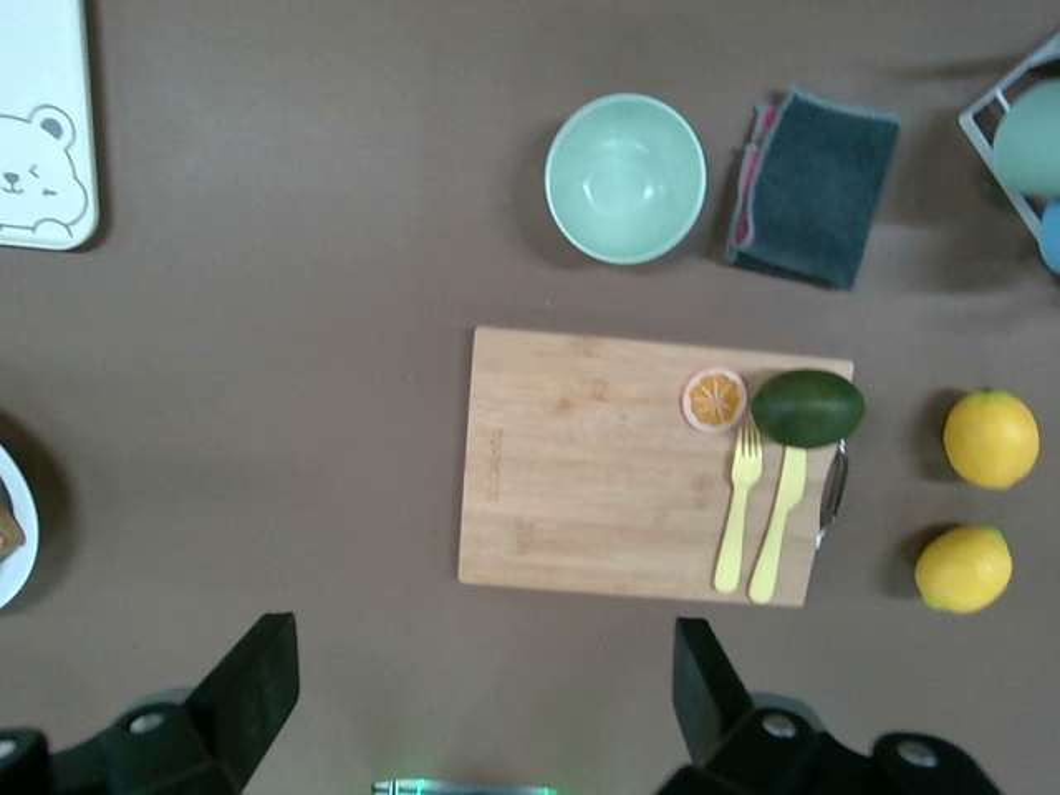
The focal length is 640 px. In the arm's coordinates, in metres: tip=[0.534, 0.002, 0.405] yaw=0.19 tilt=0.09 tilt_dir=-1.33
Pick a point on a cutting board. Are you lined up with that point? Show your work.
Cutting board: pixel (598, 496)
Spot straight below the gripper: (514, 376)
Gap right in the picture: about 0.073 m
Gap up in the picture: about -0.111 m
Picture right, in the arm's axes = (cos(yaw), sin(yaw)) = (cos(0.19), sin(0.19)) = (0.982, 0.189)
Picture up, in the arm's axes = (-sin(yaw), cos(yaw)) = (-0.189, 0.982)
Move = gap right * picture right + gap up * picture up = 0.073 * (0.982, 0.189) + (-0.111) * (-0.189, 0.982) = (0.093, -0.095) m
Goal = tip + move = (0.534, 0.002) + (0.093, -0.095) = (0.627, -0.093) m
Length of the move = sqrt(0.093^2 + (-0.095)^2) = 0.133 m
Lined up (within 0.02 m)? 0.133 >= 0.02, so no
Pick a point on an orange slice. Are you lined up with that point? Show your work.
Orange slice: pixel (716, 393)
Spot straight below the gripper: (514, 376)
Gap right in the picture: about 0.173 m
Gap up in the picture: about -0.017 m
Picture right, in the arm's axes = (cos(yaw), sin(yaw)) = (cos(0.19), sin(0.19)) = (0.982, 0.189)
Picture up, in the arm's axes = (-sin(yaw), cos(yaw)) = (-0.189, 0.982)
Move = gap right * picture right + gap up * picture up = 0.173 * (0.982, 0.189) + (-0.017) * (-0.189, 0.982) = (0.173, 0.016) m
Goal = tip + move = (0.534, 0.002) + (0.173, 0.016) = (0.707, 0.018) m
Length of the move = sqrt(0.173^2 + 0.016^2) = 0.174 m
Lined up (within 0.02 m)? 0.174 >= 0.02, so no
